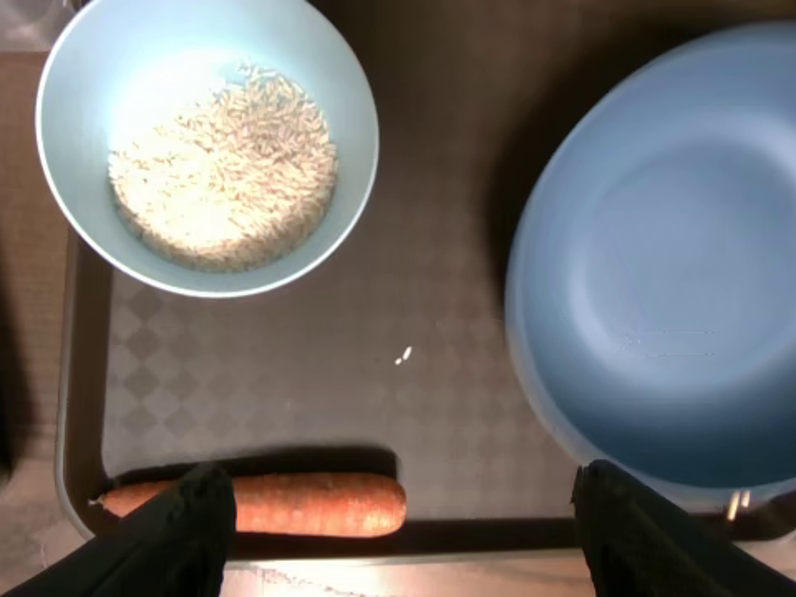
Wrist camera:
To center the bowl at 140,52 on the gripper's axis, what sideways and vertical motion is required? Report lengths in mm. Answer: Move 103 millimetres left and 67 millimetres up.
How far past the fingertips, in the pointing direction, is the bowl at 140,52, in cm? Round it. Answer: Approx. 16 centimetres.
